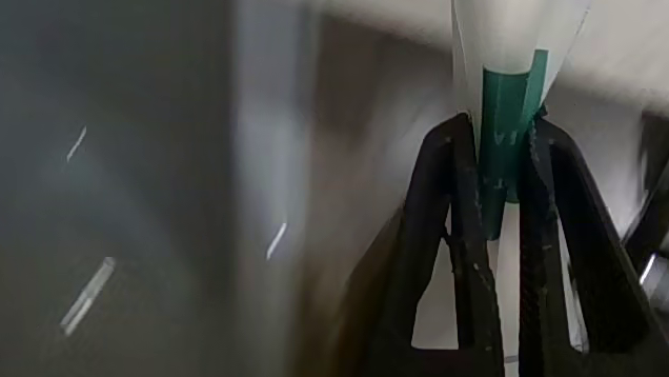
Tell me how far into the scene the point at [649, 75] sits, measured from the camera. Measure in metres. 0.275 metres.
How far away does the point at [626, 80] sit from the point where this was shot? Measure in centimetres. About 27.7 centimetres from the camera.
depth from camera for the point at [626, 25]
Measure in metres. Depth: 0.269 metres.
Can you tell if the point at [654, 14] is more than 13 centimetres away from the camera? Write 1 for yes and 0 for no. 1
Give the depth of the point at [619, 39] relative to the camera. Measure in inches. 10.7 inches or so.
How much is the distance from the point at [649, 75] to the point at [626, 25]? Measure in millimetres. I get 24 millimetres.
